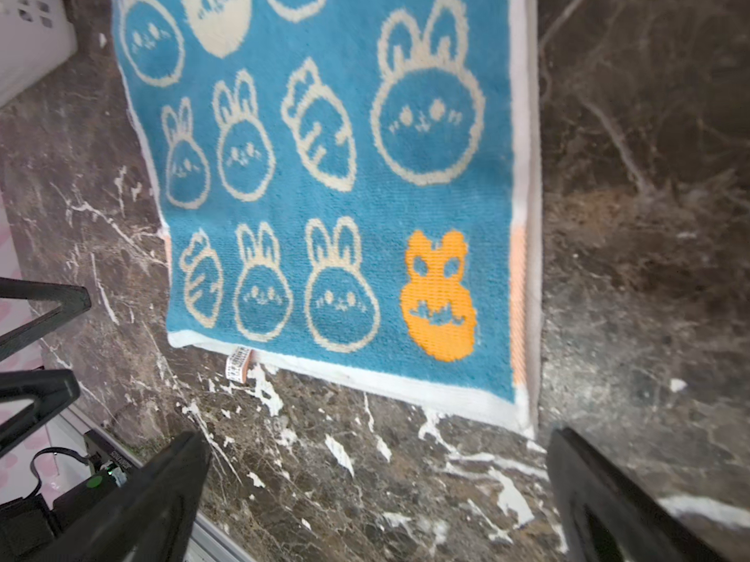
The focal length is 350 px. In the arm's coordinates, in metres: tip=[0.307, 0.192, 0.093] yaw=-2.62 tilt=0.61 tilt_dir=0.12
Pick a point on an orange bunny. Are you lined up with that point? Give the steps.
Orange bunny: at (437, 309)
Where the gripper would land if lowered vertically: (462, 334)
Error right in the picture ≈ -0.013 m
Error up in the picture ≈ 0.008 m
Picture right, in the arm's axes = (cos(yaw), sin(yaw)) = (cos(-2.62), sin(-2.62)) = (-0.867, -0.498)
Picture up, in the arm's axes = (-sin(yaw), cos(yaw)) = (0.498, -0.867)
Move = error right × picture right + error up × picture up = -0.013 × (-0.867, -0.498) + 0.008 × (0.498, -0.867) = (0.015, 0.000) m
New position = tip + move = (0.307, 0.192) + (0.015, 0.000) = (0.322, 0.192) m
Distance to move = √(0.015² + 0.000²) = 0.015 m
Lined up (within 0.02 m)? 0.015 < 0.02, so yes
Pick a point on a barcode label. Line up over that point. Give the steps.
Barcode label: at (238, 360)
Where the gripper would land if lowered vertically: (462, 334)
Error right in the picture ≈ -0.154 m
Error up in the picture ≈ -0.058 m
Picture right, in the arm's axes = (cos(yaw), sin(yaw)) = (cos(-2.62), sin(-2.62)) = (-0.867, -0.498)
Picture up, in the arm's axes = (-sin(yaw), cos(yaw)) = (0.498, -0.867)
Move = error right × picture right + error up × picture up = -0.154 × (-0.867, -0.498) + (-0.058) × (0.498, -0.867) = (0.105, 0.127) m
New position = tip + move = (0.307, 0.192) + (0.105, 0.127) = (0.412, 0.319) m
Distance to move = √(0.105² + 0.127²) = 0.165 m
Lined up before the move (within 0.02 m)? 0.165 ≥ 0.02, so no
